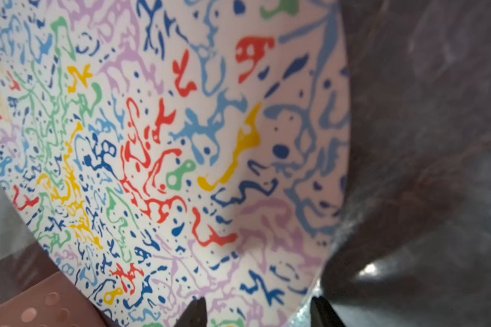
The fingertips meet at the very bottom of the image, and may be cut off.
What's the spacing between the jaw tips and the plate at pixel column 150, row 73?
94 mm.
